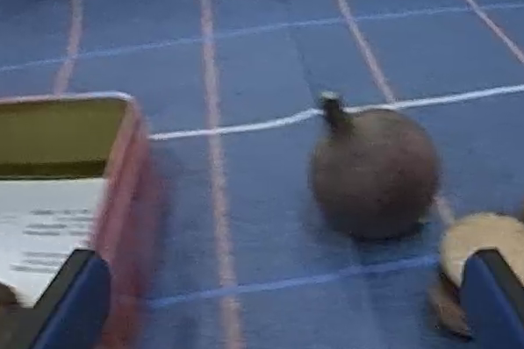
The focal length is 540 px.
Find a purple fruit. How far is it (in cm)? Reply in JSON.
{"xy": [374, 170], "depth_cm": 17.7}
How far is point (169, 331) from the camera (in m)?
0.170
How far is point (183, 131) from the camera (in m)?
0.255
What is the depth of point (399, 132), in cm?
18.2
